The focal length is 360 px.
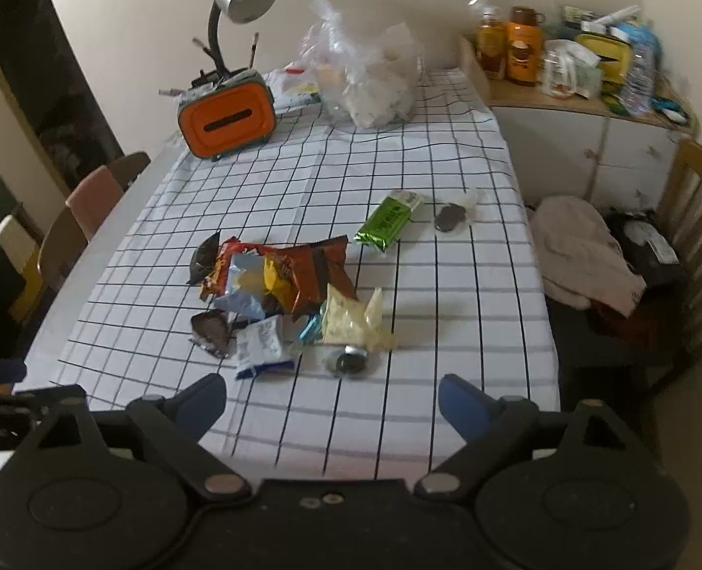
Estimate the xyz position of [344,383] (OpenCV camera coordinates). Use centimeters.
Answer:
(-0.6, 9.8, 35.8)

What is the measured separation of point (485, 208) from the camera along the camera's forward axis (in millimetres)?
482

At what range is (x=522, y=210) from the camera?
47.3cm

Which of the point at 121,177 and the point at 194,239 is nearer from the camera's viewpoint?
the point at 194,239

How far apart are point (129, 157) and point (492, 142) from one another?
0.886 m

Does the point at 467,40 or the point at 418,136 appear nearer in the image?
the point at 418,136

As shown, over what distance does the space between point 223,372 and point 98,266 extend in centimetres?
38.7

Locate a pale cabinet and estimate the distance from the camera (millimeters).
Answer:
(583, 144), 678 millimeters

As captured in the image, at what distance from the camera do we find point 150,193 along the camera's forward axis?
679mm

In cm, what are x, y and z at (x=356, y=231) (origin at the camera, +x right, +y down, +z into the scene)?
(0.8, -7.3, 49.4)

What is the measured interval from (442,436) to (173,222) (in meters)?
0.547

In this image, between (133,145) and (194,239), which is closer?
(194,239)

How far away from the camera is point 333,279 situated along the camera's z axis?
40.1 cm

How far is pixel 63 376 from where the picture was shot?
41.1cm

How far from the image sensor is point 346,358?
1.205 ft

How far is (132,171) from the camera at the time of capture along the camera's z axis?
830 millimetres

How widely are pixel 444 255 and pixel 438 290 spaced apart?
54 millimetres

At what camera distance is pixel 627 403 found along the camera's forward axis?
0.594 metres
